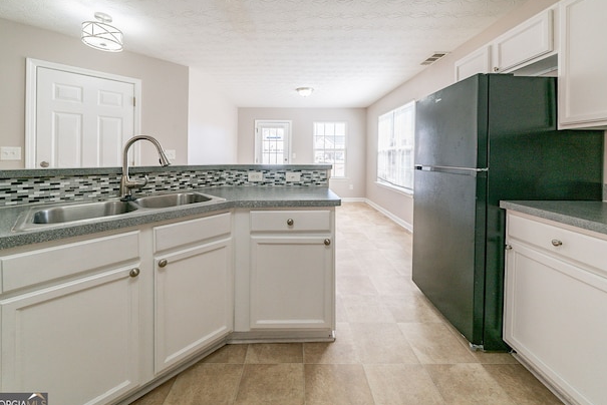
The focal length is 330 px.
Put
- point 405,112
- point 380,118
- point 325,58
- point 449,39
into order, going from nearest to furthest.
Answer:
point 449,39, point 325,58, point 405,112, point 380,118

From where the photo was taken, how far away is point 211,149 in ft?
18.9

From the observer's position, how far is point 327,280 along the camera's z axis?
1848mm

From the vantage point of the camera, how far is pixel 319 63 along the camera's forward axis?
14.2ft

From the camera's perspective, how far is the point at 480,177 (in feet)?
5.77

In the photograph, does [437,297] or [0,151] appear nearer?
[437,297]

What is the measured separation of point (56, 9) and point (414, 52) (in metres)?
3.64

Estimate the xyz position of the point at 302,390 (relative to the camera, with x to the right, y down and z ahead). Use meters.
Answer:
(0.00, 0.87, 1.52)

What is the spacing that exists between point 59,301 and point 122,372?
0.42m

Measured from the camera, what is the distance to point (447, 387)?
1.55 meters

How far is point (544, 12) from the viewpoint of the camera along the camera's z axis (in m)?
2.01

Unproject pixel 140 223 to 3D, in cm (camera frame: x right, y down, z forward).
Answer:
(-67, 8, 134)

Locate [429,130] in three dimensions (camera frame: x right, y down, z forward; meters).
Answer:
(0.91, -0.52, 2.34)

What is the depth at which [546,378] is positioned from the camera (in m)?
1.51

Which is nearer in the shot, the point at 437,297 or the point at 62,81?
the point at 437,297

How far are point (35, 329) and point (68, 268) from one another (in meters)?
0.21

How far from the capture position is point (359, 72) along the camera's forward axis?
15.7ft

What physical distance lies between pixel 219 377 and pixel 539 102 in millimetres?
2197

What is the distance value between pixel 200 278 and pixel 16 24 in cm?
342

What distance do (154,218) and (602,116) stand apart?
2.08 meters

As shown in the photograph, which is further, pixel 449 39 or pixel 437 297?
pixel 449 39

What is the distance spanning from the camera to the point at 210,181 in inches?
94.1

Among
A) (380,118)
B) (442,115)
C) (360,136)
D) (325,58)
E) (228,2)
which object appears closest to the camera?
(442,115)
